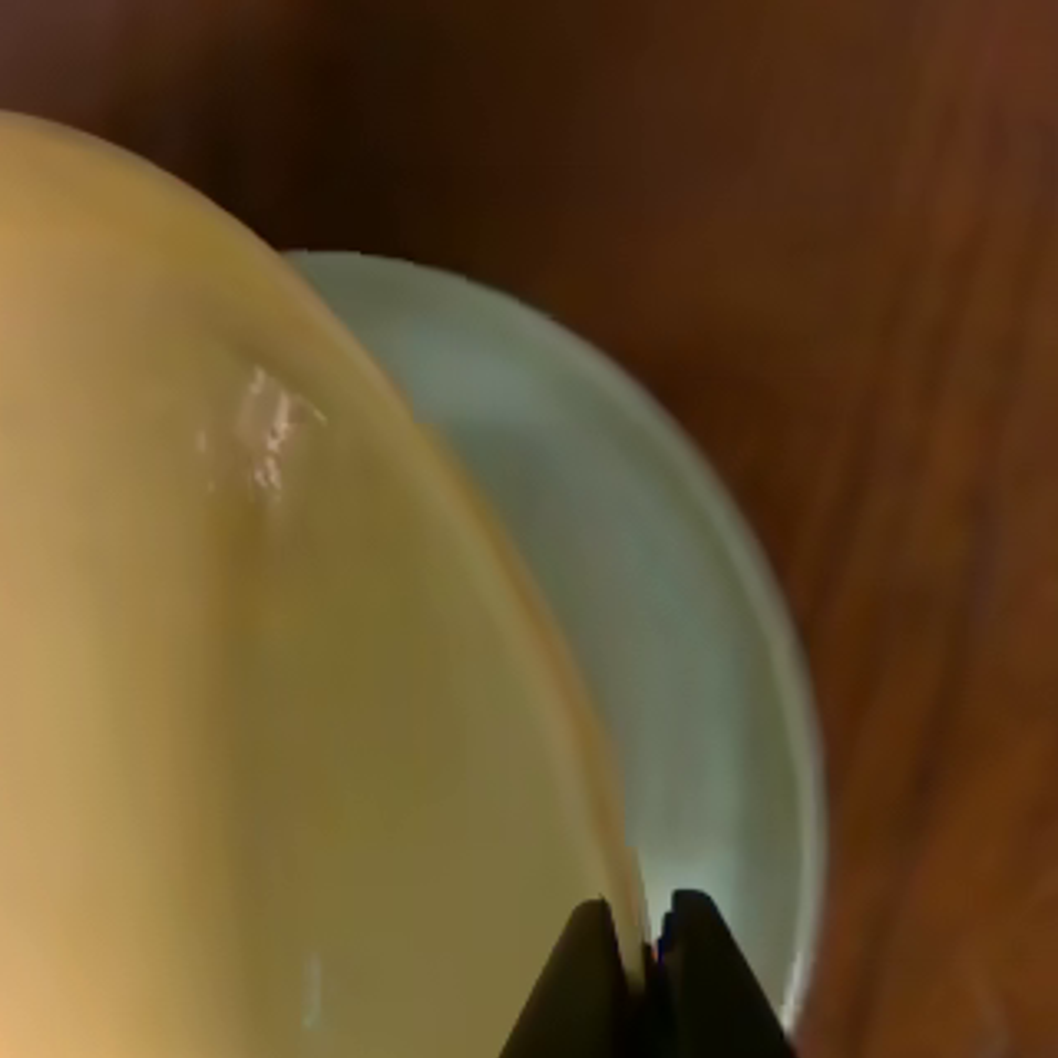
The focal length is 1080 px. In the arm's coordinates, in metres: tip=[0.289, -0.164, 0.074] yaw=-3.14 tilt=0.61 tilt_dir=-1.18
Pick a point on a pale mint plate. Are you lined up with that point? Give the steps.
Pale mint plate: at (593, 477)
Where the gripper would land if lowered straight down: (742, 872)
Error right in the picture ≈ -0.023 m
Error up in the picture ≈ 0.064 m
Picture right, in the arm's axes = (cos(yaw), sin(yaw)) = (cos(-3.14), sin(-3.14)) = (-1.000, -0.002)
Picture up, in the arm's axes = (-sin(yaw), cos(yaw)) = (0.002, -1.000)
Move = error right * picture right + error up * picture up = -0.023 * (-1.000, -0.002) + 0.064 * (0.002, -1.000) = (0.023, -0.064) m
New position = tip + move = (0.289, -0.164) + (0.023, -0.064) = (0.312, -0.228) m
Length of the move = sqrt(0.023^2 + (-0.064)^2) = 0.068 m
Lined up (within 0.02 m)? 0.068 >= 0.02, so no
